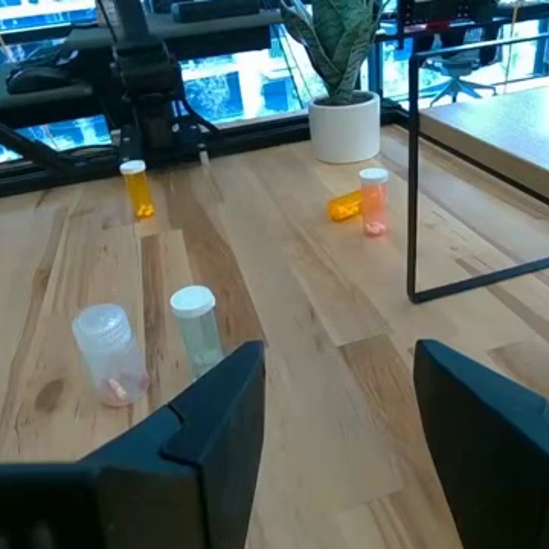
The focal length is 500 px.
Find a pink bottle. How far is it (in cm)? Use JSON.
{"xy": [374, 176], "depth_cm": 45.6}
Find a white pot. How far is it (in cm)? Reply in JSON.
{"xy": [343, 124], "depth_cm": 63.9}
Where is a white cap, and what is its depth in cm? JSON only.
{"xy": [191, 302], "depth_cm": 31.3}
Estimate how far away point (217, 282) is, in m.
0.440
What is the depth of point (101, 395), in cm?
32.0
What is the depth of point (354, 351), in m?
0.348
